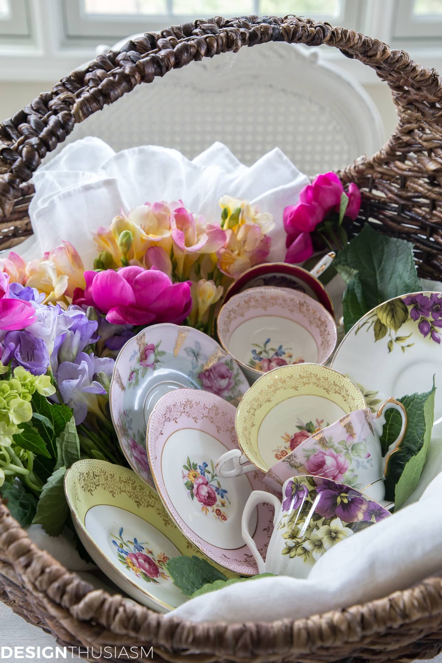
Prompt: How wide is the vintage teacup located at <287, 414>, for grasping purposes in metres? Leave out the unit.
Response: 0.078

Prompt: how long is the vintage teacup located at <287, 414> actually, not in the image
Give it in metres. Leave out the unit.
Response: 0.116

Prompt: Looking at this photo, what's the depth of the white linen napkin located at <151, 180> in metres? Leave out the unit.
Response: 0.739

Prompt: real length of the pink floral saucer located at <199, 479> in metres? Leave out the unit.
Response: 0.140

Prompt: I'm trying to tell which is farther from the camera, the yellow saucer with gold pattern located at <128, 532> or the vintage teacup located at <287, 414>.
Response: vintage teacup

